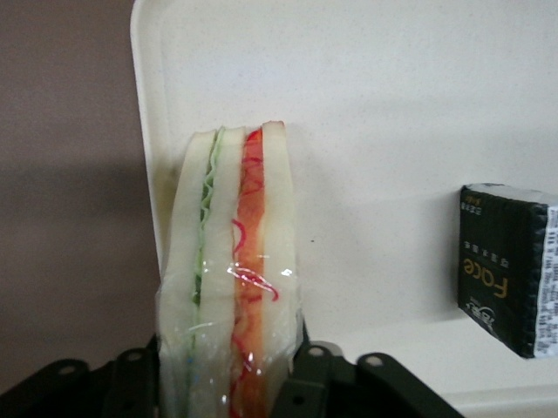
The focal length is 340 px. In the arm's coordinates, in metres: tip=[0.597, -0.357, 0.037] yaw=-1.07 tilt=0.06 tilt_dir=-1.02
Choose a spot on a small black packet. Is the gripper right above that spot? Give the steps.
Small black packet: at (505, 266)
Going straight down, the gripper lands at: (256, 321)
Error right in the picture ≈ 0.115 m
Error up in the picture ≈ 0.028 m
Picture right, in the arm's axes = (cos(yaw), sin(yaw)) = (cos(-1.07), sin(-1.07)) = (0.480, -0.877)
Picture up, in the arm's axes = (-sin(yaw), cos(yaw)) = (0.877, 0.480)
Move = error right × picture right + error up × picture up = 0.115 × (0.480, -0.877) + 0.028 × (0.877, 0.480) = (0.080, -0.087) m
New position = tip + move = (0.597, -0.357) + (0.080, -0.087) = (0.677, -0.444) m
Length of the move = √(0.080² + (-0.087)²) = 0.118 m
Lined up (within 0.02 m)? 0.118 ≥ 0.02, so no
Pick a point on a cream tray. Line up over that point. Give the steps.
Cream tray: at (393, 105)
Going straight down, the gripper lands at: (256, 321)
Error right in the picture ≈ 0.073 m
Error up in the picture ≈ 0.105 m
Picture right, in the arm's axes = (cos(yaw), sin(yaw)) = (cos(-1.07), sin(-1.07)) = (0.480, -0.877)
Picture up, in the arm's axes = (-sin(yaw), cos(yaw)) = (0.877, 0.480)
Move = error right × picture right + error up × picture up = 0.073 × (0.480, -0.877) + 0.105 × (0.877, 0.480) = (0.127, -0.014) m
New position = tip + move = (0.597, -0.357) + (0.127, -0.014) = (0.724, -0.371) m
Length of the move = √(0.127² + (-0.014)²) = 0.128 m
Lined up already (within 0.02 m)? 0.128 ≥ 0.02, so no
